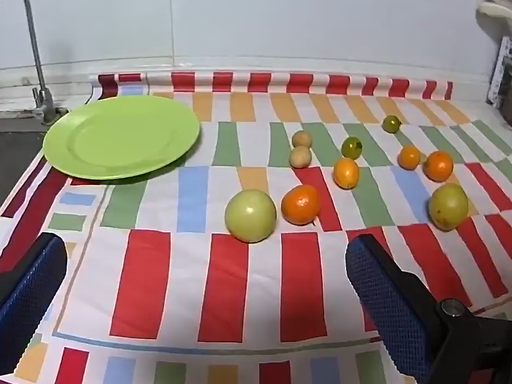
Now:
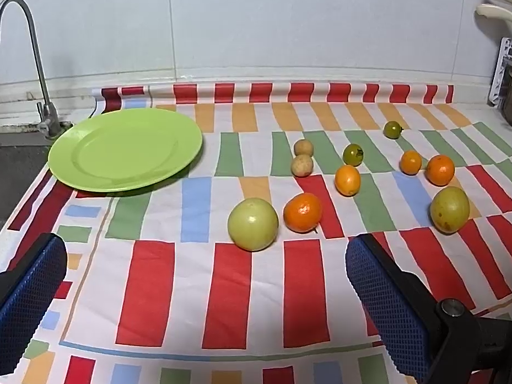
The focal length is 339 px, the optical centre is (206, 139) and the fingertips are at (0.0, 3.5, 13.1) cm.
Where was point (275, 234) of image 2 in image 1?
[272, 226]
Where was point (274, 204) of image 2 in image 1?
[272, 196]
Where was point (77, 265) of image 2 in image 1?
[71, 254]
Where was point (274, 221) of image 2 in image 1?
[272, 213]
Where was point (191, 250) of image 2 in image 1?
[187, 240]
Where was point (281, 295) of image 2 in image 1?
[278, 288]
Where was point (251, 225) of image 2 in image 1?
[248, 216]
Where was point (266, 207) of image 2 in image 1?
[264, 199]
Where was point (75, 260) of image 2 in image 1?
[69, 249]
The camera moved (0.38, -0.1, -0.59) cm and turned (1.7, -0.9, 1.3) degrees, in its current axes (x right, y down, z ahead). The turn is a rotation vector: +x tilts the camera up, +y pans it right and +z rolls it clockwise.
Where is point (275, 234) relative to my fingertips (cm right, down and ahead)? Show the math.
Match in image 1: (272, 226)
Lens distortion: small
With the camera's turn undone = (272, 226) rotated by (-1.7, 0.9, -1.3) degrees = (280, 236)
Shift in x = 280 − 275 = 5 px, too small to triangulate
Depth by eye ≈ 31.0 cm
Right of the camera ≈ 6.6 cm
Down from the camera ≈ 9.0 cm
From the fingertips = (right, down, depth) − fingertips = (6.6, 9.0, 31.0) − (0.0, 3.5, 13.1) = (6.6, 5.5, 17.9) cm
Between the fingers? no
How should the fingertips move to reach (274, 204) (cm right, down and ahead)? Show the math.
Match in image 1: (272, 196)
Lens distortion: small
With the camera's turn undone = (272, 196) rotated by (-1.7, 0.9, -1.3) degrees = (279, 205)
Shift in x = 279 − 274 = 5 px, too small to triangulate
Depth by eye ≈ 37.1 cm
Right of the camera ≈ 7.7 cm
Down from the camera ≈ 7.3 cm
From the fingertips = (right, down, depth) − fingertips = (7.7, 7.3, 37.1) − (0.0, 3.5, 13.1) = (7.7, 3.8, 24.0) cm
Between the fingers? no
